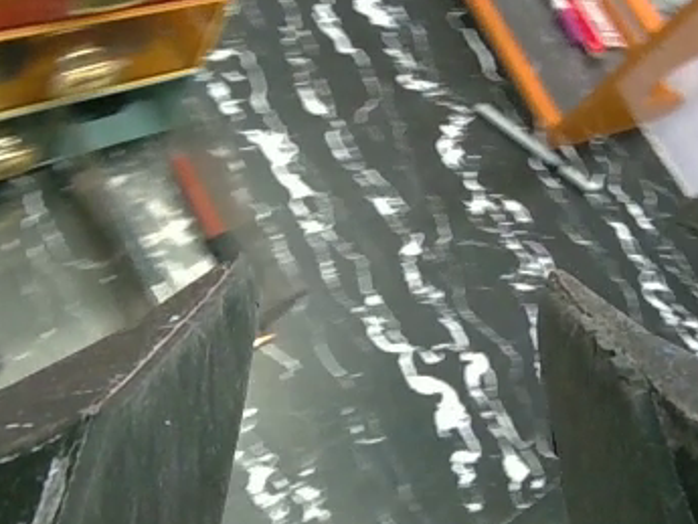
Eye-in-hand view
What depth would a depth sensor at the camera report for the surface at column 344, row 237, in metres? Answer in a sentence.
=> The range from the camera to the surface at column 344, row 237 is 0.585m.
Based on this photo, what's the distance between the surface at column 201, row 492 and the surface at column 229, row 211, in metres? Answer in a sentence.
=> The 3D distance between the surface at column 201, row 492 and the surface at column 229, row 211 comes to 0.445m.
Given the surface at column 632, row 128 and the surface at column 525, row 442, return the one farther from the camera. Answer in a sentence.
=> Of the pair the surface at column 632, row 128 and the surface at column 525, row 442, the one farther out is the surface at column 632, row 128.
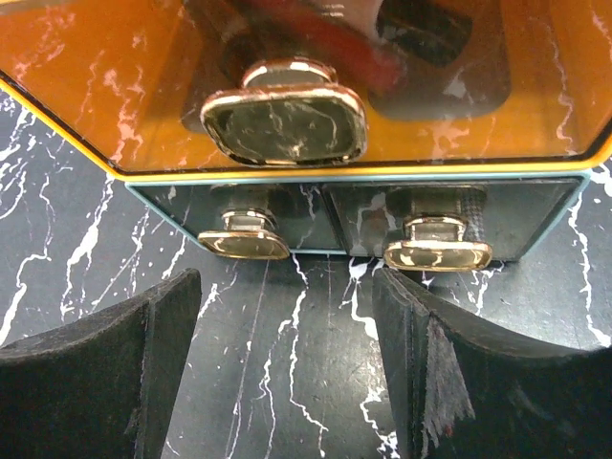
What depth would a depth sensor at the camera report for the surface at column 42, row 108, in metres? Answer in a sentence.
=> The range from the camera to the surface at column 42, row 108 is 0.112m.
Based on this photo, what's the distance between the surface at column 502, row 73 and the surface at column 386, row 216, in metres? Answer in a sentence.
=> The 3D distance between the surface at column 502, row 73 and the surface at column 386, row 216 comes to 0.070m.
Given the surface at column 241, row 299 and the surface at column 502, row 73, return the one farther from the camera. Answer in a sentence.
=> Of the pair the surface at column 241, row 299 and the surface at column 502, row 73, the one farther out is the surface at column 241, row 299.
